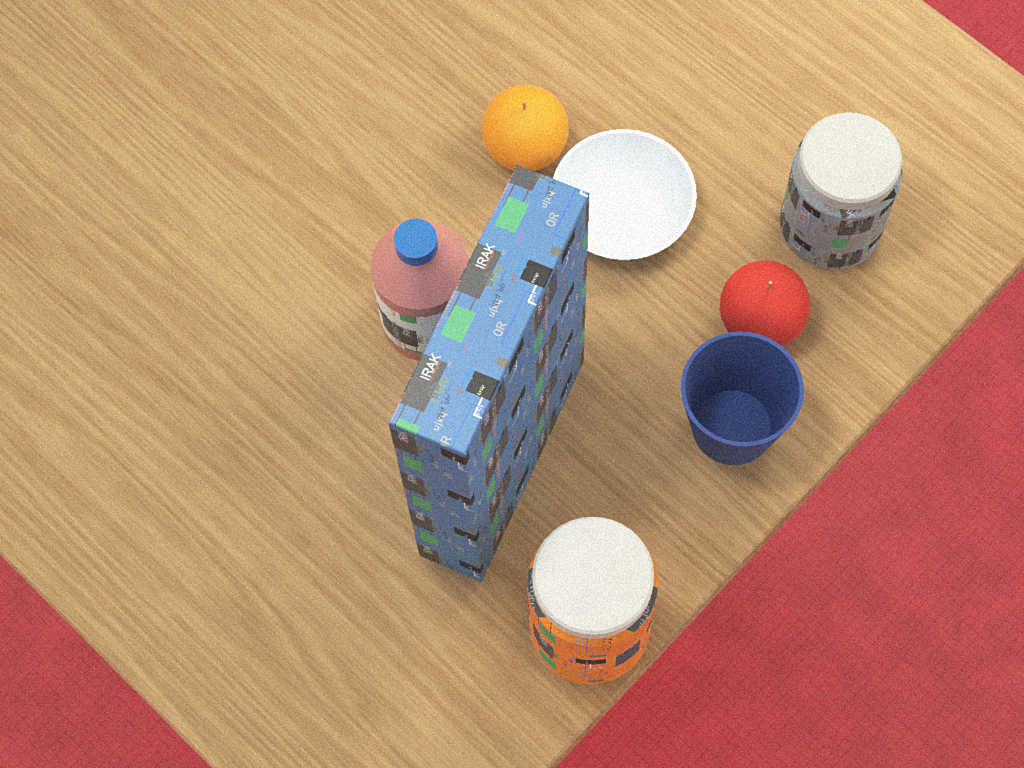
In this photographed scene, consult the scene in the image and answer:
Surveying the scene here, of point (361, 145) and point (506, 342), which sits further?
point (361, 145)

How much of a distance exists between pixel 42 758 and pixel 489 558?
1040 mm

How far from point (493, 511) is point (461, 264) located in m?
0.180

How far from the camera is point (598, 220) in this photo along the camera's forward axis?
4.868 feet

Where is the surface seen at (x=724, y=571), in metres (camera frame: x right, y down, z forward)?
(0.152, 0.134, 1.385)

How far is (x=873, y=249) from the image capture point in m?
1.460

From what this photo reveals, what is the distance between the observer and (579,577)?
124.3 centimetres

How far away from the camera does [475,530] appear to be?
127.0 centimetres

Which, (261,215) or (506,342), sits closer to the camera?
(506,342)

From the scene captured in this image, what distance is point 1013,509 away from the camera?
230.5 centimetres

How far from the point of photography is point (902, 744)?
220.7 cm

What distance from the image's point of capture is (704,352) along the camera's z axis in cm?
136.9

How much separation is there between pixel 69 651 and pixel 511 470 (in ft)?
3.647

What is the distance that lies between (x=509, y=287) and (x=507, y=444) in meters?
0.136

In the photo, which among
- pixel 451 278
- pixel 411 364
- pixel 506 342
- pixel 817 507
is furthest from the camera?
pixel 817 507

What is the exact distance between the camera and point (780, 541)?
90.43 inches

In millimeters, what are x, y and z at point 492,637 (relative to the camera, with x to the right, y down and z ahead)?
(-14, 180, 1371)
